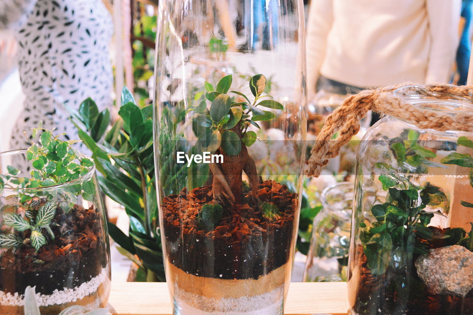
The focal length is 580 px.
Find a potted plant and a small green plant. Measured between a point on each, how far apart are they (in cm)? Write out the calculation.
Potted plant: pixel (229, 211), depth ≈ 64.4 cm
Small green plant: pixel (231, 131), depth ≈ 63.3 cm
Difference in the image plane ≈ 8.7 cm
Depth difference = 64.4 - 63.3 = 1.1 cm
Straight-line distance = sqrt(difference in the image plane^2 + depth difference^2) = sqrt(8.7^2 + 1.1^2) = 8.8 cm
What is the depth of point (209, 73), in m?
0.637
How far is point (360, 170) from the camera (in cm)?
71.8
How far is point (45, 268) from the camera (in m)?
0.639
